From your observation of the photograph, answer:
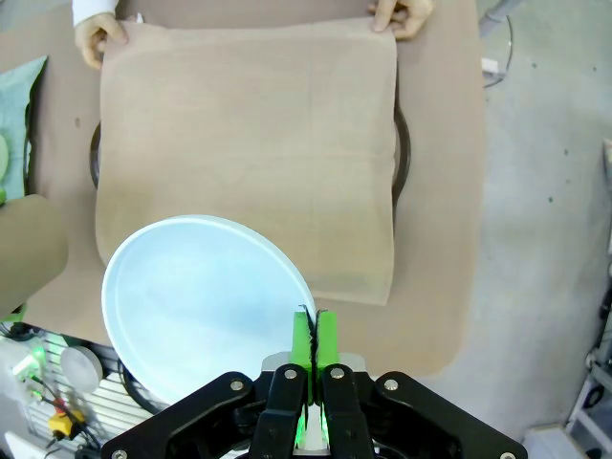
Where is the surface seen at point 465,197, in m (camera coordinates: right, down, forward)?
(0.207, -0.051, 0.422)

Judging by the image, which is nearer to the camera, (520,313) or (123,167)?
(123,167)

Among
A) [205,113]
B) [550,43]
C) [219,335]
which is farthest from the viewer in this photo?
[550,43]

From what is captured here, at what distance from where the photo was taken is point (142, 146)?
42.8 centimetres

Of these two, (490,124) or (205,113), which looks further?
(490,124)

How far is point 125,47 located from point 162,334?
0.438 metres

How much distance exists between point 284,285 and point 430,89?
0.362 meters

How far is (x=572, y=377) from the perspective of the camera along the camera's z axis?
1413 mm

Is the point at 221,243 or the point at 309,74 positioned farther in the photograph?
the point at 309,74

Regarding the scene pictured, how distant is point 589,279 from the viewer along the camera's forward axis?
52.20 inches

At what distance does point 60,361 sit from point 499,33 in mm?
1906

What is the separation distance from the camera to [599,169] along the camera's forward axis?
1.237 m

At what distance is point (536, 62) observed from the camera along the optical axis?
1184 millimetres

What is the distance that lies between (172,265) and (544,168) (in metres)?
1.598

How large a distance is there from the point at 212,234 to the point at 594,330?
2.063 m

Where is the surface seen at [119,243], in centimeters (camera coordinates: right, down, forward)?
(-26.8, 1.0, 44.7)

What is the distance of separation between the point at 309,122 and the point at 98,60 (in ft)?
1.092

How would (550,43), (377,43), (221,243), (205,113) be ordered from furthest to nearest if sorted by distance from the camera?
(550,43), (205,113), (377,43), (221,243)

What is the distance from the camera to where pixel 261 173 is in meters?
0.424

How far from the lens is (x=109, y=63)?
0.403 meters

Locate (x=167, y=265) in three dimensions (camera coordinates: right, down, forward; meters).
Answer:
(-0.070, 0.015, 0.165)

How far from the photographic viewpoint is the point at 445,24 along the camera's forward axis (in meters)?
0.385

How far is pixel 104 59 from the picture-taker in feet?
1.324
